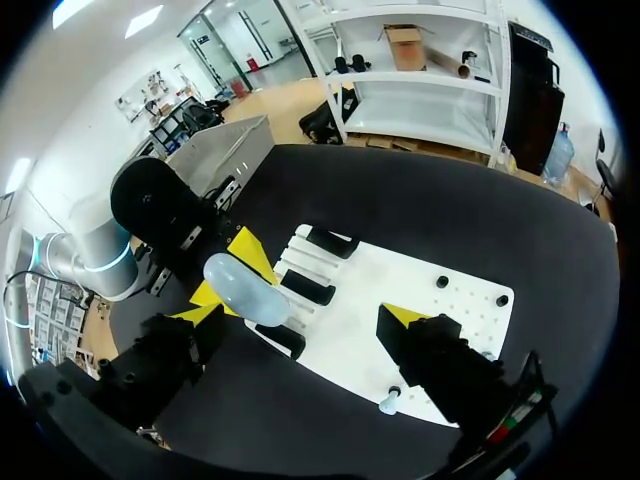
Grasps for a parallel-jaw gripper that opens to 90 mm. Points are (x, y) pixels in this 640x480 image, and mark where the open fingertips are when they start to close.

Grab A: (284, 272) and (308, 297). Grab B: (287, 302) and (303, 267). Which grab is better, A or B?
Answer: B

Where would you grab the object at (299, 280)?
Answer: [[304, 309], [321, 276]]

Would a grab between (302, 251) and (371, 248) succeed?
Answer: Yes

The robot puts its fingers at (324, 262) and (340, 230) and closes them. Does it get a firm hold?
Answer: Yes

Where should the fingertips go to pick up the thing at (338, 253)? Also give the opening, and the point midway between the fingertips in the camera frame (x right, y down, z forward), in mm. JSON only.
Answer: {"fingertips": [[326, 262], [342, 232]], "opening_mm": 42, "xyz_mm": [33, 17, 252]}

